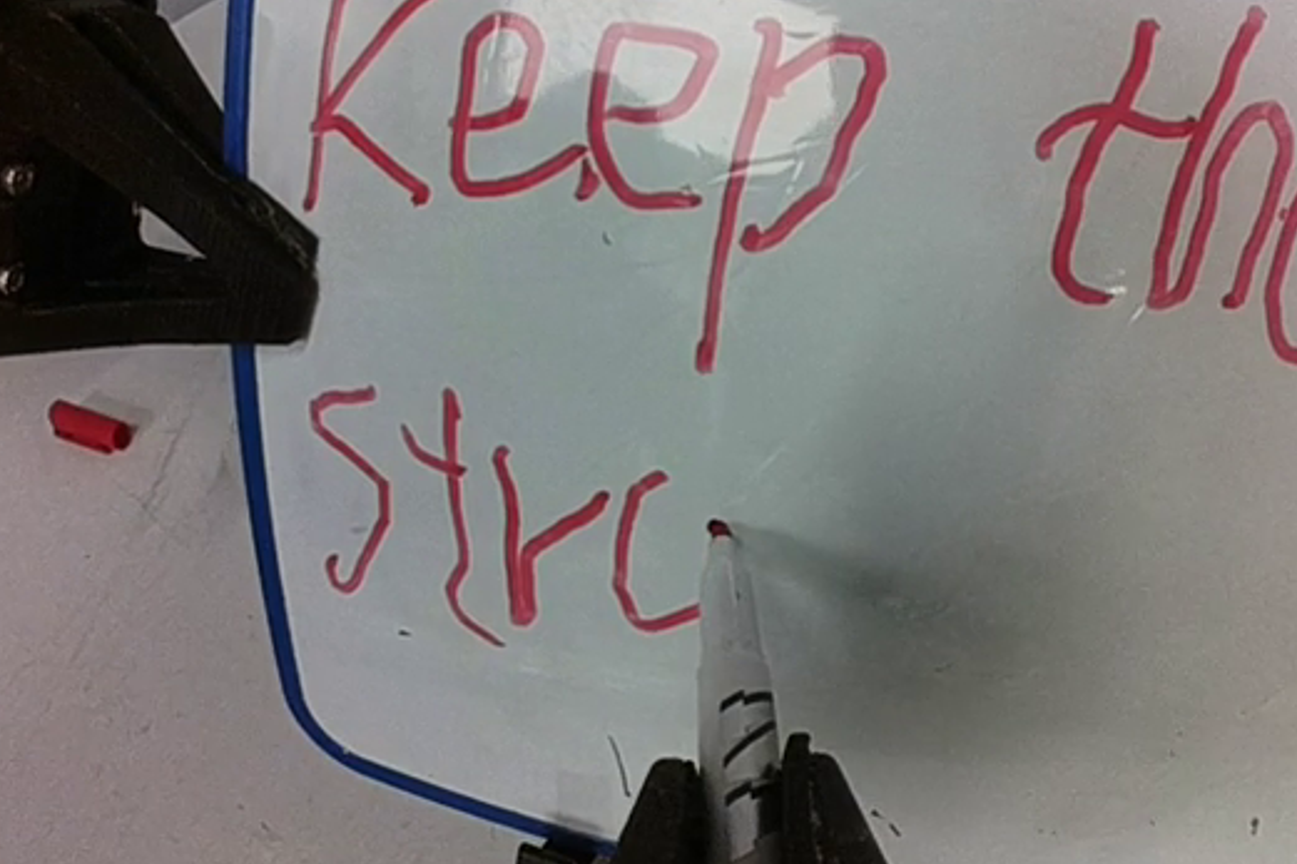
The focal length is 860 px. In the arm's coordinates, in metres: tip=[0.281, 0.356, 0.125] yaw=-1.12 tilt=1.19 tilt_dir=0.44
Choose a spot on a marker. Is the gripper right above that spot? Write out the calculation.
Marker: at (735, 683)
Going straight down, the gripper lands at: (755, 799)
Gap right in the image ~ -0.002 m
Gap up in the image ~ 0.016 m
Image right, in the arm's axes = (cos(yaw), sin(yaw)) = (cos(-1.12), sin(-1.12)) = (0.436, -0.900)
Image up, in the arm's axes = (-sin(yaw), cos(yaw)) = (0.900, 0.436)
Move = gap right * image right + gap up * image up = -0.002 * (0.436, -0.900) + 0.016 * (0.900, 0.436) = (0.014, 0.009) m
Goal = tip + move = (0.281, 0.356) + (0.014, 0.009) = (0.295, 0.365) m
Length of the move = sqrt(0.014**2 + 0.009**2) = 0.017 m
Lined up (within 0.02 m)? 0.017 < 0.02, so yes
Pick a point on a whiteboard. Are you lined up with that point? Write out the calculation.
Whiteboard: at (1031, 586)
Going straight down, the gripper lands at: (755, 799)
Gap right in the image ~ 0.047 m
Gap up in the image ~ 0.038 m
Image right, in the arm's axes = (cos(yaw), sin(yaw)) = (cos(-1.12), sin(-1.12)) = (0.436, -0.900)
Image up, in the arm's axes = (-sin(yaw), cos(yaw)) = (0.900, 0.436)
Move = gap right * image right + gap up * image up = 0.047 * (0.436, -0.900) + 0.038 * (0.900, 0.436) = (0.055, -0.026) m
Goal = tip + move = (0.281, 0.356) + (0.055, -0.026) = (0.336, 0.330) m
Length of the move = sqrt(0.055**2 + (-0.026)**2) = 0.061 m
Lined up (within 0.02 m)? 0.061 >= 0.02, so no
